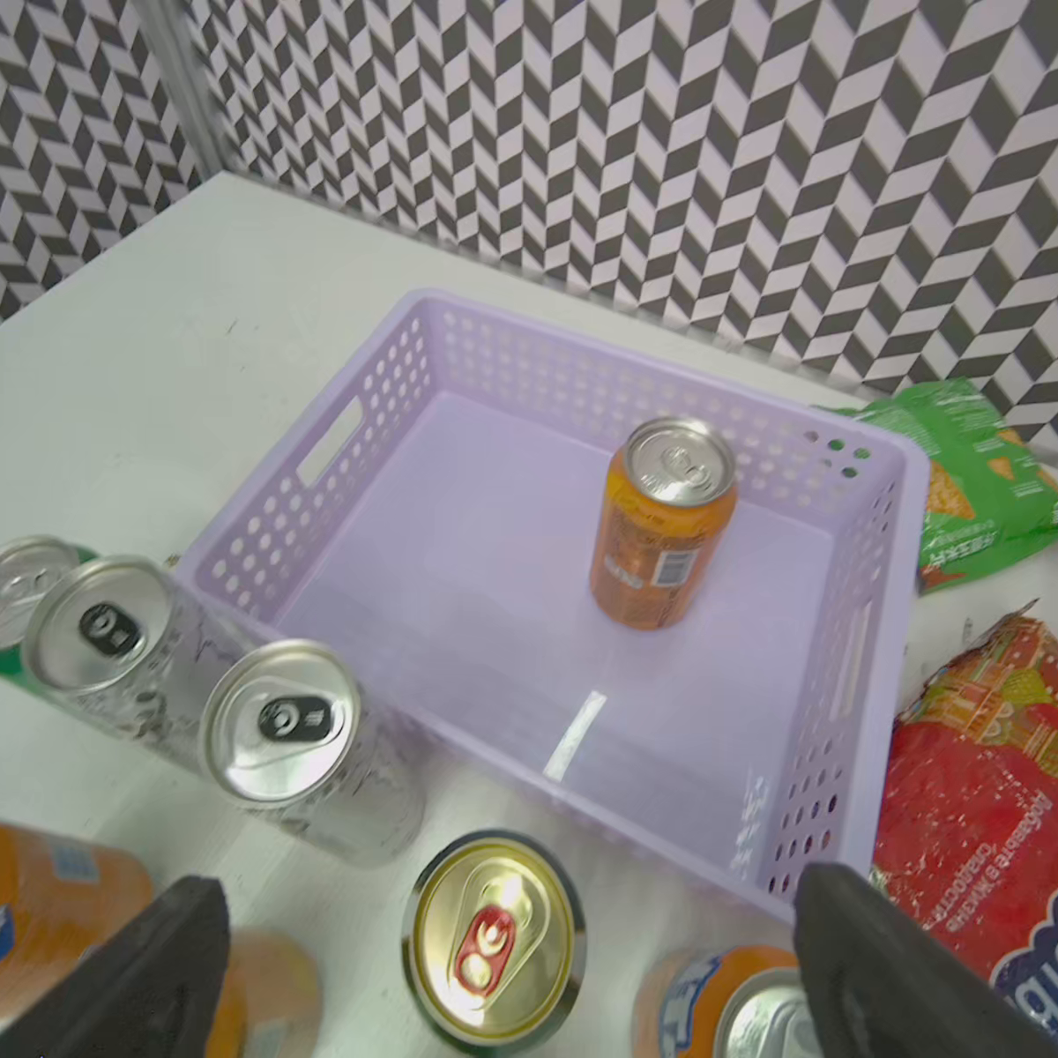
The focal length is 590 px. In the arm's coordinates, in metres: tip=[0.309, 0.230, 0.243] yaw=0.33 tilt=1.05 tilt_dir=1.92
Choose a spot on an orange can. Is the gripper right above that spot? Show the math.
Orange can: pixel (667, 512)
Where the gripper would land: (488, 937)
Offset right in the image ~ 0.085 m
Offset up in the image ~ 0.163 m
Image right, in the arm's axes = (cos(yaw), sin(yaw)) = (cos(0.33), sin(0.33)) = (0.946, 0.324)
Image up, in the arm's axes = (-sin(yaw), cos(yaw)) = (-0.324, 0.946)
Move = offset right * image right + offset up * image up = 0.085 * (0.946, 0.324) + 0.163 * (-0.324, 0.946) = (0.028, 0.182) m
New position = tip + move = (0.309, 0.230) + (0.028, 0.182) = (0.337, 0.412) m
Length of the move = sqrt(0.028**2 + 0.182**2) = 0.184 m
Lined up (within 0.02 m)? 0.184 >= 0.02, so no
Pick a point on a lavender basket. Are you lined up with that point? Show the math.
Lavender basket: pixel (403, 538)
Where the gripper would land: (488, 937)
Offset right in the image ~ -0.059 m
Offset up in the image ~ 0.224 m
Image right, in the arm's axes = (cos(yaw), sin(yaw)) = (cos(0.33), sin(0.33)) = (0.946, 0.324)
Image up, in the arm's axes = (-sin(yaw), cos(yaw)) = (-0.324, 0.946)
Move = offset right * image right + offset up * image up = -0.059 * (0.946, 0.324) + 0.224 * (-0.324, 0.946) = (-0.128, 0.193) m
New position = tip + move = (0.309, 0.230) + (-0.128, 0.193) = (0.181, 0.423) m
Length of the move = sqrt((-0.128)**2 + 0.193**2) = 0.232 m
Lined up (within 0.02 m)? 0.232 >= 0.02, so no
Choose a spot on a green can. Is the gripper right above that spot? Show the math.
Green can: pixel (14, 575)
Where the gripper would land: (488, 937)
Offset right in the image ~ -0.212 m
Offset up in the image ~ 0.125 m
Image right, in the arm's axes = (cos(yaw), sin(yaw)) = (cos(0.33), sin(0.33)) = (0.946, 0.324)
Image up, in the arm's axes = (-sin(yaw), cos(yaw)) = (-0.324, 0.946)
Move = offset right * image right + offset up * image up = -0.212 * (0.946, 0.324) + 0.125 * (-0.324, 0.946) = (-0.241, 0.050) m
New position = tip + move = (0.309, 0.230) + (-0.241, 0.050) = (0.068, 0.280) m
Length of the move = sqrt((-0.241)**2 + 0.050**2) = 0.246 m
Lined up (within 0.02 m)? 0.246 >= 0.02, so no
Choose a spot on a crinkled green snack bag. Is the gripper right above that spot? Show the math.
Crinkled green snack bag: pixel (1002, 509)
Where the gripper would land: (488, 937)
Offset right in the image ~ 0.326 m
Offset up in the image ~ 0.227 m
Image right, in the arm's axes = (cos(yaw), sin(yaw)) = (cos(0.33), sin(0.33)) = (0.946, 0.324)
Image up, in the arm's axes = (-sin(yaw), cos(yaw)) = (-0.324, 0.946)
Move = offset right * image right + offset up * image up = 0.326 * (0.946, 0.324) + 0.227 * (-0.324, 0.946) = (0.235, 0.320) m
New position = tip + move = (0.309, 0.230) + (0.235, 0.320) = (0.544, 0.550) m
Length of the move = sqrt(0.235**2 + 0.320**2) = 0.397 m
Lined up (within 0.02 m)? 0.397 >= 0.02, so no
